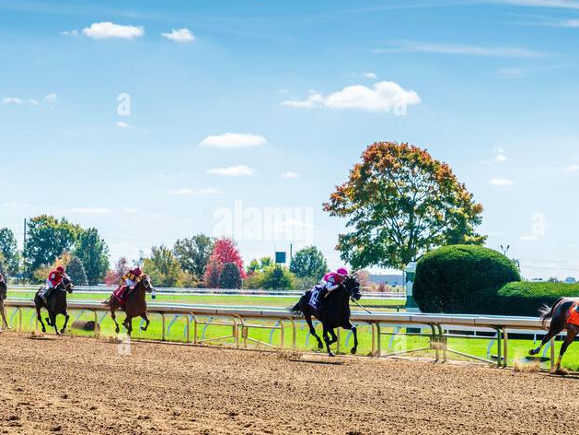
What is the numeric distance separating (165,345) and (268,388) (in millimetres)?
7437

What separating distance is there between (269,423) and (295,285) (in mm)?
43612

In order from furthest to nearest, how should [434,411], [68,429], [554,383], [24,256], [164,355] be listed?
1. [24,256]
2. [164,355]
3. [554,383]
4. [434,411]
5. [68,429]

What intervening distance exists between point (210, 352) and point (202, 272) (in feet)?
159

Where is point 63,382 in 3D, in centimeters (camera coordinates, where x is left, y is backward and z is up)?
(307, -1184, -223)

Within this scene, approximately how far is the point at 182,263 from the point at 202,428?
56.4 metres

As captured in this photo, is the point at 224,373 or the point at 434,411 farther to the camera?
the point at 224,373

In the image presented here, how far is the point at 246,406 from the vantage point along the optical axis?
32.1ft

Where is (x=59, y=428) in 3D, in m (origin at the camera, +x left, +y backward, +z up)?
(2.18, -8.26, -2.00)

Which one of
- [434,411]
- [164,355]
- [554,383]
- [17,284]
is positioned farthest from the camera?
[17,284]

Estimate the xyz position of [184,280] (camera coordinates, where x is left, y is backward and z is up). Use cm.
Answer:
(721, -6054, -433)

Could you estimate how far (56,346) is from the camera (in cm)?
1799

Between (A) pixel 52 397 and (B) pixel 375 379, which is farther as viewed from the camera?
(B) pixel 375 379

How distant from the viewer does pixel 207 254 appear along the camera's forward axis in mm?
65984

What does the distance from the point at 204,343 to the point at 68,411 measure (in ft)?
31.6

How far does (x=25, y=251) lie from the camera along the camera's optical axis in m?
74.9

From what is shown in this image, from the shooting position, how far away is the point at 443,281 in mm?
22820

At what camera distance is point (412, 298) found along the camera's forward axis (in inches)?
934

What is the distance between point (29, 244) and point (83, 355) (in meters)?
62.0

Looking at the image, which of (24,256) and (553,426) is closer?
(553,426)

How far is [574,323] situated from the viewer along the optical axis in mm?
13188

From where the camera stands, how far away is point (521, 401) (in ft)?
34.3

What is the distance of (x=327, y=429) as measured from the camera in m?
8.39
